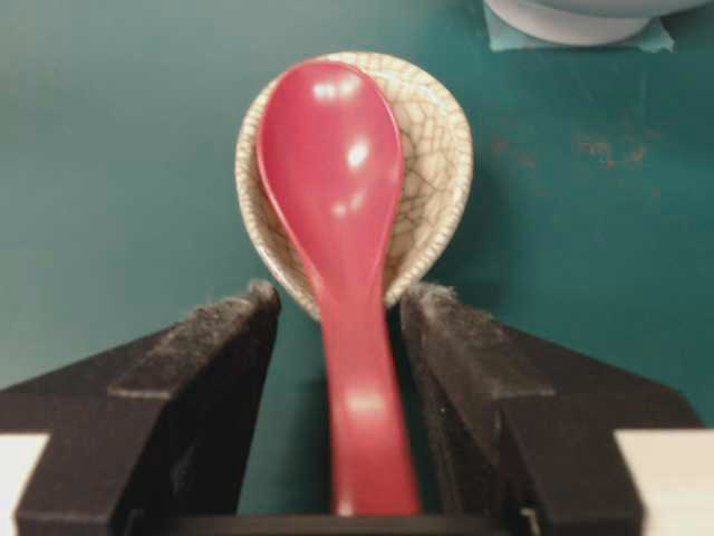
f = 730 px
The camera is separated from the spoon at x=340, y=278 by 183 mm.
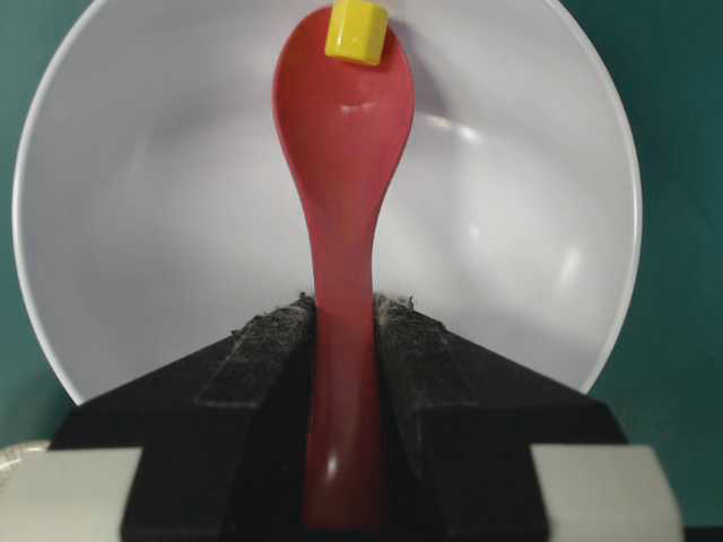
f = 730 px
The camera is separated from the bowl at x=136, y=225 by 213 mm.
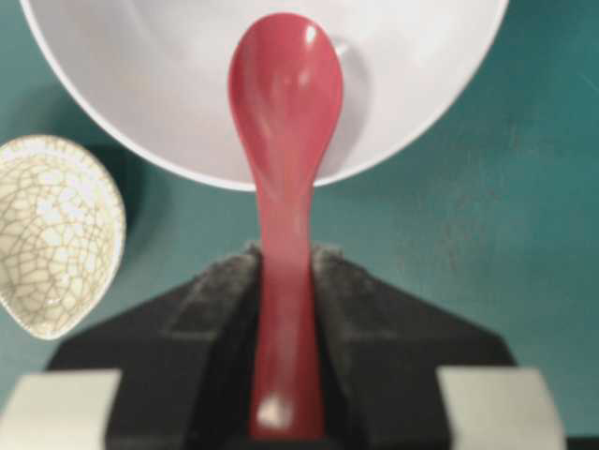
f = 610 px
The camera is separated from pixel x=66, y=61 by 189 mm.
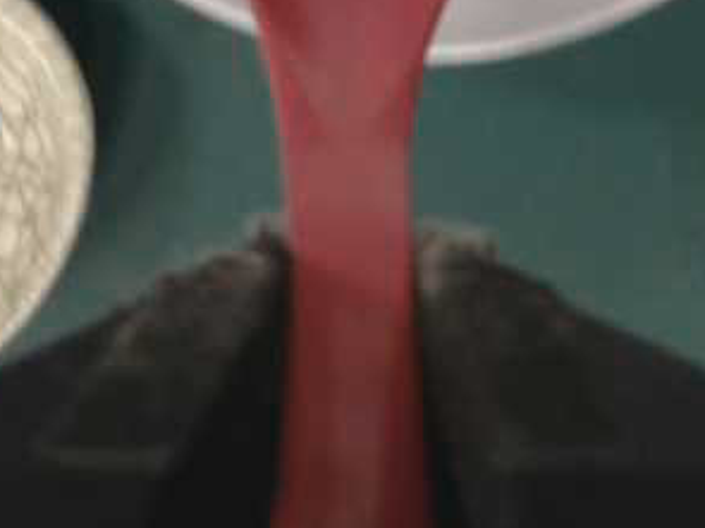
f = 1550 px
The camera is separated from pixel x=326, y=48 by 161 mm.
